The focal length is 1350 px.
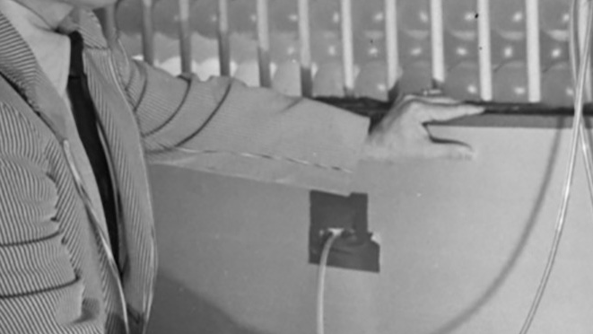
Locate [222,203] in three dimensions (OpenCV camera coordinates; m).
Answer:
(-0.09, 0.05, 1.72)

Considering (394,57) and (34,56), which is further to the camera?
(394,57)

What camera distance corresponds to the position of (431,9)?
5.09 ft

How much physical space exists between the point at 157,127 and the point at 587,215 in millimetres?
514

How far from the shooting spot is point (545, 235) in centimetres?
150

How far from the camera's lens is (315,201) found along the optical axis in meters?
1.65

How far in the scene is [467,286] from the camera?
157 cm

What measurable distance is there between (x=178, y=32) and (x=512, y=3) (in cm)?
46

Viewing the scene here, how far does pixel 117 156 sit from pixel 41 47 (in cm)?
14

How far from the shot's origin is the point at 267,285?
1703 mm

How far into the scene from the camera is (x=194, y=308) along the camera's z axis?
1.76 meters

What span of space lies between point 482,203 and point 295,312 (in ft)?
0.95

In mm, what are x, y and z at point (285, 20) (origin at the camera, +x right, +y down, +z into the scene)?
(-13, -181, 1666)

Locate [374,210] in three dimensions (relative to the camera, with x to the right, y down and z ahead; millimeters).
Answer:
(94, 52, 1620)

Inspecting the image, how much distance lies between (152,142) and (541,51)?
1.55ft

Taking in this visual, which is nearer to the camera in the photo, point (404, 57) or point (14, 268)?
point (14, 268)

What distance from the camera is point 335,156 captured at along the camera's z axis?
62.5 inches

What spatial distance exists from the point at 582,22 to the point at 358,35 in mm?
285

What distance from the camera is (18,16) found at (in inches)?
54.5

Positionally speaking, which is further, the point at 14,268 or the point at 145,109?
the point at 145,109

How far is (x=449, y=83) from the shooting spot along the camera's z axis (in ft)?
5.11
